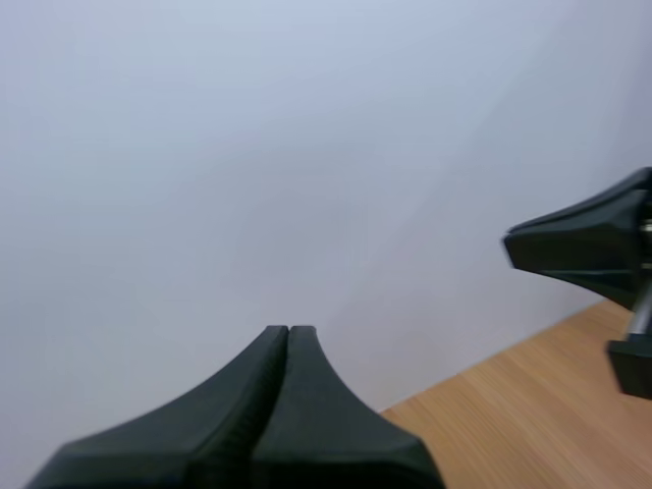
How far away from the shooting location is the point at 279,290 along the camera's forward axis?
1.471 ft

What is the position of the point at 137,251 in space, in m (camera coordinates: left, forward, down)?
(0.185, 0.372, 0.007)

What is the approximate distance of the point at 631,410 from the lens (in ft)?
1.69

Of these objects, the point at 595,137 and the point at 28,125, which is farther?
the point at 595,137

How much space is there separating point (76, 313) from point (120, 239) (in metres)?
0.09

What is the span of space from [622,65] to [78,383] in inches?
29.27

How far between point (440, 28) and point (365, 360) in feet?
1.34

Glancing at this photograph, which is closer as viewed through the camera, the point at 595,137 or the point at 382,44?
the point at 382,44

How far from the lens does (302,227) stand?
1.400 ft

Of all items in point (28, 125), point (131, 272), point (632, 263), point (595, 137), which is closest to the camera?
point (632, 263)

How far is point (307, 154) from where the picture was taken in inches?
15.58

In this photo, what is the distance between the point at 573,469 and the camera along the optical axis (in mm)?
467

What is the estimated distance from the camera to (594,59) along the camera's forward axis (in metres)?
0.48

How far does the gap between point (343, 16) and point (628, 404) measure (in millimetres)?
594

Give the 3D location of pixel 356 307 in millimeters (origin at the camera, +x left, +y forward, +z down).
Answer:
(-29, 498, 80)

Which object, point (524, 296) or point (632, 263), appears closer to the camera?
point (632, 263)

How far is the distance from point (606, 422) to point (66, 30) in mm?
708

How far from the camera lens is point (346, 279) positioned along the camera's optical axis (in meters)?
0.48

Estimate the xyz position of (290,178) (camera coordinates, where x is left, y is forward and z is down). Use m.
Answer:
(0.043, 0.400, -0.065)

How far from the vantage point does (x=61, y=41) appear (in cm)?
28.9

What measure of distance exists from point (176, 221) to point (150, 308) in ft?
0.32

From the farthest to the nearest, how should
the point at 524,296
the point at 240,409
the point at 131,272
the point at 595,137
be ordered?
the point at 524,296 > the point at 595,137 > the point at 131,272 > the point at 240,409

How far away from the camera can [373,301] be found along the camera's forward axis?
50.5 cm
